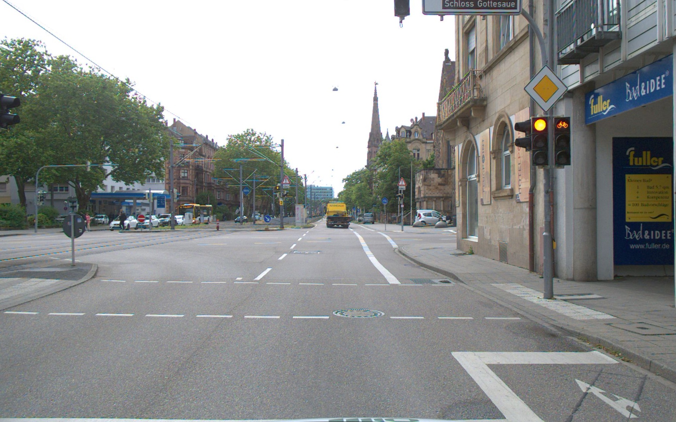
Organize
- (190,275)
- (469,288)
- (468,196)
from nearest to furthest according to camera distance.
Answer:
(469,288) → (190,275) → (468,196)

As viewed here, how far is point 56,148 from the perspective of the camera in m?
67.3

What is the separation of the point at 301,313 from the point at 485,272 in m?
6.57

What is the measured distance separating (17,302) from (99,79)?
6528 cm

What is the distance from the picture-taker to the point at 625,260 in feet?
40.5

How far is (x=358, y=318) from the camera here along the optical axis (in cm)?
789

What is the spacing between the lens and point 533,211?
1355cm

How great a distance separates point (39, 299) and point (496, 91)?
12865 millimetres

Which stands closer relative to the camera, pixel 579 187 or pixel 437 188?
pixel 579 187

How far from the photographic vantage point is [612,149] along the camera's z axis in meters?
12.3

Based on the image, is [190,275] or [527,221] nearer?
[190,275]

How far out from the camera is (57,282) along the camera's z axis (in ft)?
37.5

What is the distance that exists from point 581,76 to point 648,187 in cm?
289

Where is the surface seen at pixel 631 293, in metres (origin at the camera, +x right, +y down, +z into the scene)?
(5.16, 1.47, 10.19)

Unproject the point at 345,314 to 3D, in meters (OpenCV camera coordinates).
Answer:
(0.03, 1.48, 8.24)

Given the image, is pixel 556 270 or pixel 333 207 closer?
pixel 556 270

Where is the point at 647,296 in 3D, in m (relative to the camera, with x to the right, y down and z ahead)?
(5.24, 1.46, 9.80)

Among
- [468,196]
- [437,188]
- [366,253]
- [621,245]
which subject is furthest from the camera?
[437,188]

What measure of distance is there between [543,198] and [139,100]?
69386mm

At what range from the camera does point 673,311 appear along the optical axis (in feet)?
27.1

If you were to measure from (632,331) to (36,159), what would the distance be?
69.1m

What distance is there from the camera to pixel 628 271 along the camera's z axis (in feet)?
41.7

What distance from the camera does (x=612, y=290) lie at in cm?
1059
